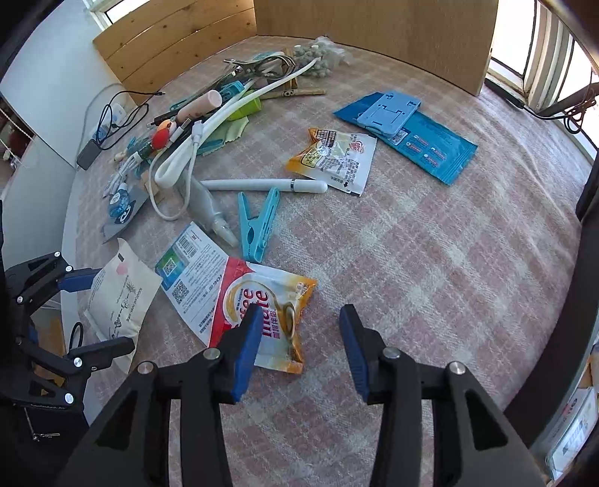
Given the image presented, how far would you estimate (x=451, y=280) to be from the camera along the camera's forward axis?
117 mm

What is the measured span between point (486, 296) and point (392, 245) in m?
0.073

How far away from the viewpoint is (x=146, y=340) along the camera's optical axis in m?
0.146

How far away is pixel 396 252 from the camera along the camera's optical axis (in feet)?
0.434

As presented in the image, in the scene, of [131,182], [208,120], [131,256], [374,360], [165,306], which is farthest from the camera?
[131,182]

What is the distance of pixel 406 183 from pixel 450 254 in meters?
0.059

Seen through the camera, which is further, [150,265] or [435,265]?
[150,265]

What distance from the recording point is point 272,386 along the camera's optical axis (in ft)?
0.386

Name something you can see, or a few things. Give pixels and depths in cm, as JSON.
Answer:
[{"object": "bench", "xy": [431, 281], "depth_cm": 12.0}, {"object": "blue clothes peg", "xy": [258, 225], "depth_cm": 14.6}, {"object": "red Coffee mate sachet", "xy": [277, 292], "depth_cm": 12.8}]

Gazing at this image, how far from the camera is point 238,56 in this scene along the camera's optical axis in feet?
1.111

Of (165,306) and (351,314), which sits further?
(165,306)

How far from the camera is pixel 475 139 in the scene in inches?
5.89

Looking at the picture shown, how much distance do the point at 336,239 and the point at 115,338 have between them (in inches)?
6.97

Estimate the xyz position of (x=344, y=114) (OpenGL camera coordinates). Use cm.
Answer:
(4.1, 12.4, -18.4)

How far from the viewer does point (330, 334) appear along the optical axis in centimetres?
12.3

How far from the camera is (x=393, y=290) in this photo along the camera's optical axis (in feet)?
0.407

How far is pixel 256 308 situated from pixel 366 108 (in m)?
0.199

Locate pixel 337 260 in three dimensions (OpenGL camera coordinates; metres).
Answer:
(0.022, -0.007, -0.139)
